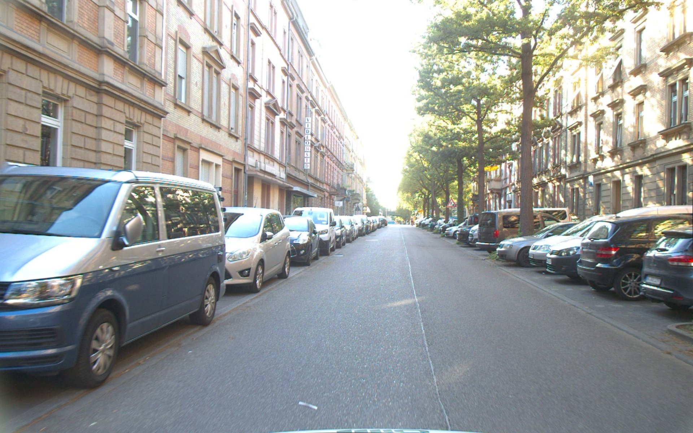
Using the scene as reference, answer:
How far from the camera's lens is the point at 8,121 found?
12031 mm

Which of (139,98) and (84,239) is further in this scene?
(139,98)

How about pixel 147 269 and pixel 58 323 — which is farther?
pixel 147 269

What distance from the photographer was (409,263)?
63.8ft

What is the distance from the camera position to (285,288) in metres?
12.4

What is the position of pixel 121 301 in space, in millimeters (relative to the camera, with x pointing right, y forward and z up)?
(-2141, 5408, -783)

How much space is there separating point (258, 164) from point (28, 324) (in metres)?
28.5

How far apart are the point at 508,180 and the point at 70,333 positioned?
200 feet

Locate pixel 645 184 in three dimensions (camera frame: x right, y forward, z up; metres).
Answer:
(14.15, 28.07, 1.31)

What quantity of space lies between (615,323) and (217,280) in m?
6.07

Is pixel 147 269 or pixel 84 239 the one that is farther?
pixel 147 269

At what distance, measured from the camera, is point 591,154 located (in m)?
36.1

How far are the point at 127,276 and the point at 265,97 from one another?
30.1 m

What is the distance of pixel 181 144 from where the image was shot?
21.4 meters

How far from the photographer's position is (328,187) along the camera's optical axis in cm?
6737

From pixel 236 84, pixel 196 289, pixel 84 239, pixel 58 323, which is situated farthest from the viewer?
pixel 236 84

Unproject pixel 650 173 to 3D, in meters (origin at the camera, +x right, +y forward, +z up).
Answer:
(14.10, 27.50, 1.78)

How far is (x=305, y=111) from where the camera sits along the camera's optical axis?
49.3 metres

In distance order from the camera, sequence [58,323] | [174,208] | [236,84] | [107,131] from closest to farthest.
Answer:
1. [58,323]
2. [174,208]
3. [107,131]
4. [236,84]

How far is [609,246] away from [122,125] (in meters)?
13.1

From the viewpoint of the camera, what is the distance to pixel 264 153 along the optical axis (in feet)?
112

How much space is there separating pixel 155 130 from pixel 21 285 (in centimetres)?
1519

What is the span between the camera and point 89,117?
49.7 feet
